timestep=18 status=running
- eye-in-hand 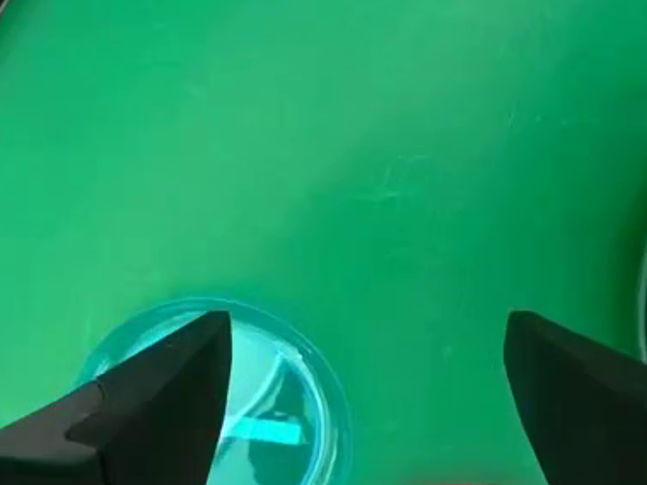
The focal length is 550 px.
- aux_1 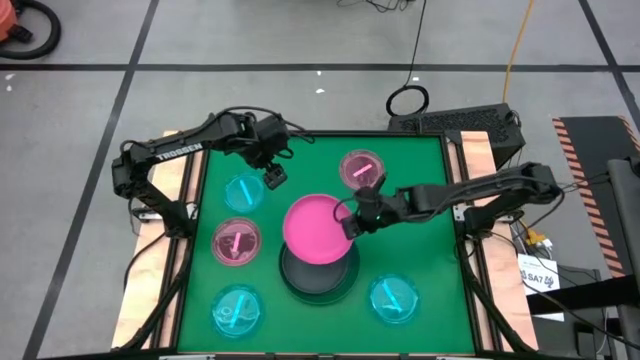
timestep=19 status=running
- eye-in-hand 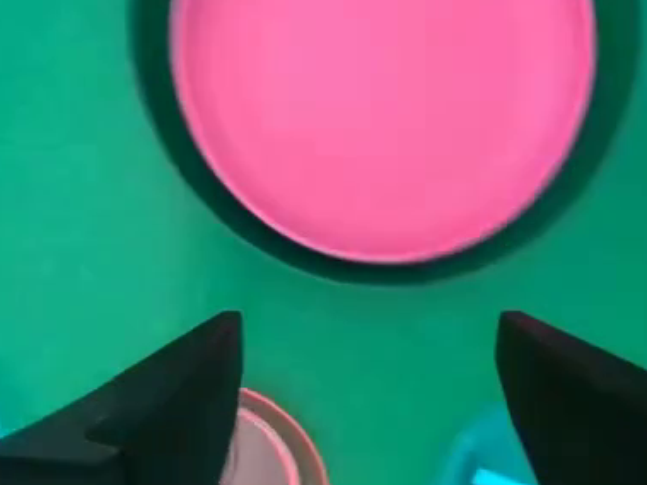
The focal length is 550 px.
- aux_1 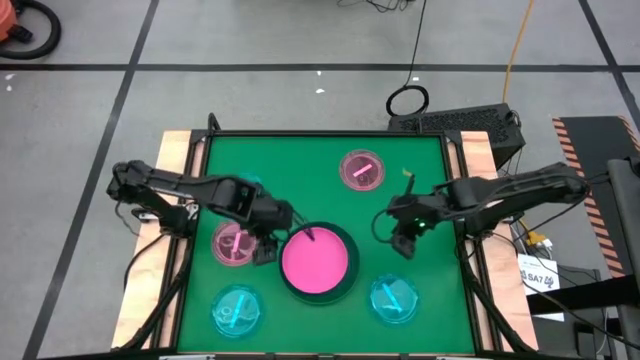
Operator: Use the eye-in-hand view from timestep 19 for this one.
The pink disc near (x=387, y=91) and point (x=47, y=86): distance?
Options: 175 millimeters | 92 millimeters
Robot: 175 millimeters
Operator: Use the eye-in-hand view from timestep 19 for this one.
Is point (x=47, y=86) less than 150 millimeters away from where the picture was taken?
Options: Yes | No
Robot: No
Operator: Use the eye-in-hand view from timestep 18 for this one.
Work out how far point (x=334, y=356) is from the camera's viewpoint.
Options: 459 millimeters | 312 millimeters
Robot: 312 millimeters
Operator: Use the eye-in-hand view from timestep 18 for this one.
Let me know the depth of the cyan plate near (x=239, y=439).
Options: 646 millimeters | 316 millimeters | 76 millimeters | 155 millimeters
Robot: 316 millimeters
